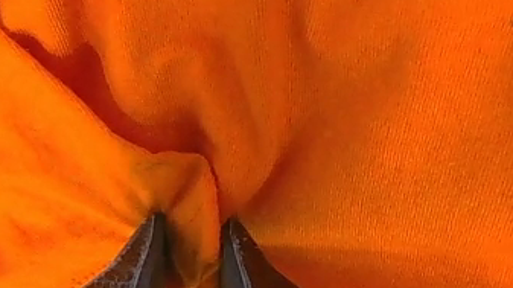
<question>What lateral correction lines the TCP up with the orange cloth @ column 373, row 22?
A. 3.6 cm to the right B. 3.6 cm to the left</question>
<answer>A</answer>
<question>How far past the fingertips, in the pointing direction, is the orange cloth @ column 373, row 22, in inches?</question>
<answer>0.5 in.</answer>
